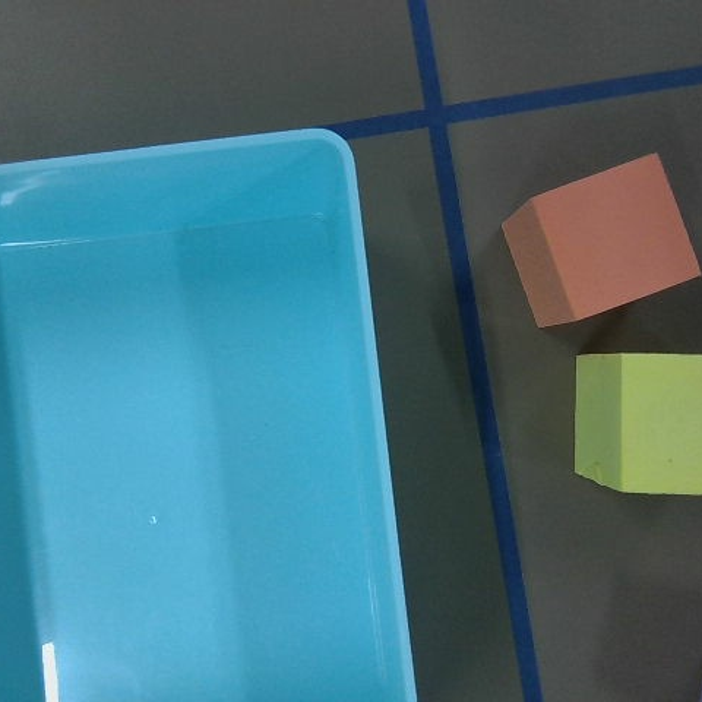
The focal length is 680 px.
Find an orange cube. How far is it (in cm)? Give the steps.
Location: (600, 242)
Endpoints: (519, 271), (678, 213)
Size in the image = √((678 - 519)² + (271 - 213)²) = 169 px
Actual size ≈ 7.9 cm
Distance from the camera = focal length × actual size / size in the image = 680 × 7.9 / 169 = 31.8 cm
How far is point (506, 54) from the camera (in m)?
0.372
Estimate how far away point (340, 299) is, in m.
0.361
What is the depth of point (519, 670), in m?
0.369
